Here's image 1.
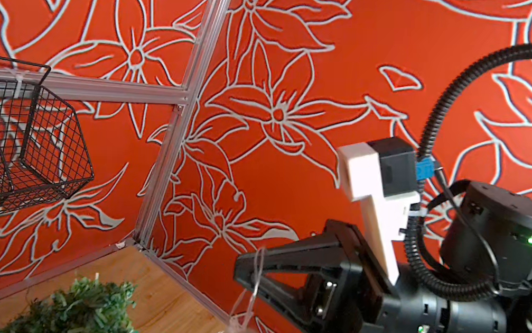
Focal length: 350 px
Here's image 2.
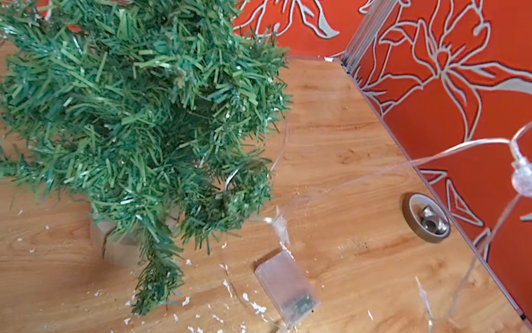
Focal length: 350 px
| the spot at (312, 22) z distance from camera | 0.816 metres |
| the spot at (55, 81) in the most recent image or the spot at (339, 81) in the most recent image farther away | the spot at (339, 81) in the most recent image |
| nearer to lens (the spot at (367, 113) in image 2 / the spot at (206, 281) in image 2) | the spot at (206, 281) in image 2 |
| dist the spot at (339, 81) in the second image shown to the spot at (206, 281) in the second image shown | 0.578 metres |
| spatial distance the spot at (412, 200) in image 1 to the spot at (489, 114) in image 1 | 0.506 metres |
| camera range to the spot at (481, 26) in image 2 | 0.686 metres |
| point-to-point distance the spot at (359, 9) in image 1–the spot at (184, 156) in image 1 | 0.527 metres |
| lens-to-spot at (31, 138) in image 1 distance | 0.585 metres |
